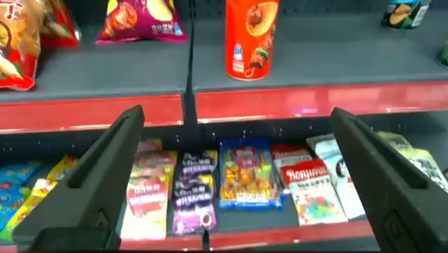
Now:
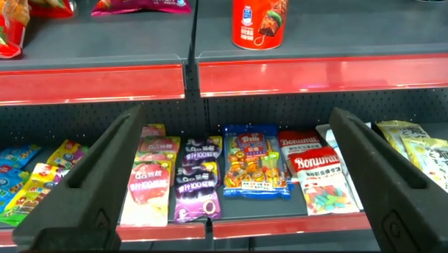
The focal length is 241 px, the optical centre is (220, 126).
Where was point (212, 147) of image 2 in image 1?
[207, 161]
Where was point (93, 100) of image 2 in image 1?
[100, 127]
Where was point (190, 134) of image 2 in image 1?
[186, 148]
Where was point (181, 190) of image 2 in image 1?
[179, 203]
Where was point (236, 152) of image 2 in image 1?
[231, 165]
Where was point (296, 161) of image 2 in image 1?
[287, 173]
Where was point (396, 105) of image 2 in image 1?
[380, 118]
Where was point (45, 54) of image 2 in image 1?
[57, 85]
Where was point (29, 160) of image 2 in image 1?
[29, 176]
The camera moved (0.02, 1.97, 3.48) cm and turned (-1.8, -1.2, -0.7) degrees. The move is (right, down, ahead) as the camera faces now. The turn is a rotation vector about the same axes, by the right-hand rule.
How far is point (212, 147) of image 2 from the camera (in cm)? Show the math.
Same point in image 1: (207, 161)
Lens distortion: small
Without the rotation = (207, 161) rotated by (1.8, 1.2, 0.7) degrees = (212, 153)
Parallax in y = 153 - 147 = 6 px, too small to triangulate
Estimated depth ~ 69.5 cm
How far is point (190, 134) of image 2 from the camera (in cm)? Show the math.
Same point in image 1: (186, 148)
Lens distortion: small
Without the rotation = (186, 148) rotated by (1.8, 1.2, 0.7) degrees = (191, 140)
Parallax in y = 140 - 134 = 6 px, too small to triangulate
Estimated depth ~ 76.4 cm
